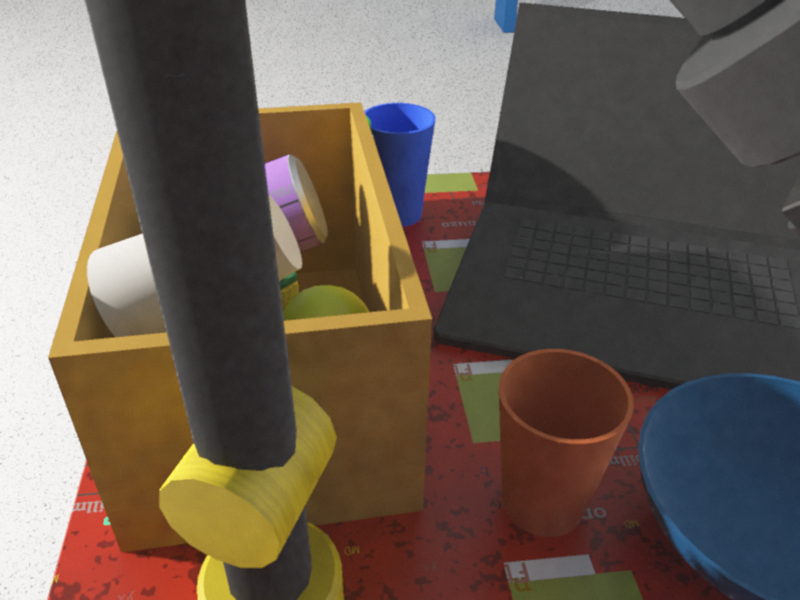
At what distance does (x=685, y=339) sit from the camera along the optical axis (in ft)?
2.09

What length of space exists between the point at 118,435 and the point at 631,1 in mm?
3986

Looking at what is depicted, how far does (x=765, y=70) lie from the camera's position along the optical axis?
162 millimetres

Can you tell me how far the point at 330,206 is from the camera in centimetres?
68.4

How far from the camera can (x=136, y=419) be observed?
0.41 m

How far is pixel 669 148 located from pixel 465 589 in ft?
1.70

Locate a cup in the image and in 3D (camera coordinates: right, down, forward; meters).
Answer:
(564, 409), at (0.112, 0.074, 0.503)

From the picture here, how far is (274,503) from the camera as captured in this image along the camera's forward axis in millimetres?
340

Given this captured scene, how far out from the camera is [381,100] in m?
2.76

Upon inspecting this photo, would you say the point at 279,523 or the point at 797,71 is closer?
the point at 797,71

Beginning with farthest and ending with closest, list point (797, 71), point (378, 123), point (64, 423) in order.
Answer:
point (64, 423), point (378, 123), point (797, 71)

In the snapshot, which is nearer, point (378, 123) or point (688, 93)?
point (688, 93)

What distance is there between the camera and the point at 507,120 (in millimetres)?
809

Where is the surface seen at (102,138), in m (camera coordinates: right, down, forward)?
(-0.997, -0.541, 2.482)

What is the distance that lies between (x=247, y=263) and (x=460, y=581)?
0.937 ft

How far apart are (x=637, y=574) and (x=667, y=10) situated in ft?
12.43

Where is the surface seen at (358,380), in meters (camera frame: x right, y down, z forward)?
(-0.024, 0.046, 0.424)

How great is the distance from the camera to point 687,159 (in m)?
0.77
